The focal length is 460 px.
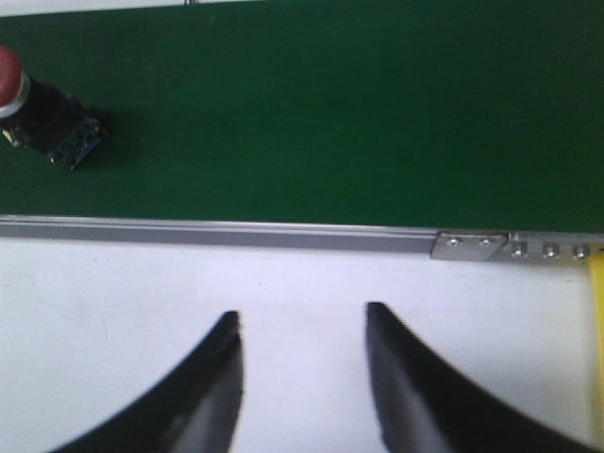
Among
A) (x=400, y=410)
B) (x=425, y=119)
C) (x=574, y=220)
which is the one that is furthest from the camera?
(x=425, y=119)

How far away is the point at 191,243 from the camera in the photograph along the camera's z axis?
1.048 ft

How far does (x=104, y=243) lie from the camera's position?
0.335m

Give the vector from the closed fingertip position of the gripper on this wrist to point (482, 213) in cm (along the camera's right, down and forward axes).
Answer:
(8.8, -3.3, 11.5)

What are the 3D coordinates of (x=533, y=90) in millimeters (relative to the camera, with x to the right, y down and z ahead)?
(120, -66, 244)

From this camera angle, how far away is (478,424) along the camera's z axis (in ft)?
0.215

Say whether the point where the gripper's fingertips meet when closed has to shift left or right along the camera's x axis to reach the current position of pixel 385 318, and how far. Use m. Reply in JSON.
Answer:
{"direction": "right", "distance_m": 0.017}

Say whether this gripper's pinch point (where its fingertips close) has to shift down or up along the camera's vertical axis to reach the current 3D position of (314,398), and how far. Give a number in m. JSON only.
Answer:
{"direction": "down", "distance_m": 0.079}

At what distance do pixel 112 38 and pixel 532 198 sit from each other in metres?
0.272

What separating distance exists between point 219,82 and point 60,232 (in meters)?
0.147

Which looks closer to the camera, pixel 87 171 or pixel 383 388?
pixel 383 388

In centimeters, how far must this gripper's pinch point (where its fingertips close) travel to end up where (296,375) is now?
18.2

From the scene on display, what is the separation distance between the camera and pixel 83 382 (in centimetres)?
31.0

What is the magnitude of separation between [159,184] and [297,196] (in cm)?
8.3

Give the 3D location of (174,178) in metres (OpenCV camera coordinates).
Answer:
(-0.077, -0.022, 0.271)

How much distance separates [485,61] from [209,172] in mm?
165

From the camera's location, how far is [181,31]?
11.68 inches

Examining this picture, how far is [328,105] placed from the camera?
10.42 inches

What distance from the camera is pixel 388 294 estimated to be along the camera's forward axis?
11.45 inches

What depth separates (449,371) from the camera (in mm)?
82

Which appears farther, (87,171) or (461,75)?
(87,171)

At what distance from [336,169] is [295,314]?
0.335 feet

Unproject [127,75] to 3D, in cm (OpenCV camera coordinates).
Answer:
(-11.2, -8.9, 29.6)

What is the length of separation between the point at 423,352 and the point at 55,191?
0.265 m

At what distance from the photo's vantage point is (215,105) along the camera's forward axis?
0.914ft

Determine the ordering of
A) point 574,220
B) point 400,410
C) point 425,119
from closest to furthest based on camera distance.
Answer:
point 400,410 < point 574,220 < point 425,119

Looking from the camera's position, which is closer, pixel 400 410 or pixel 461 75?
pixel 400 410
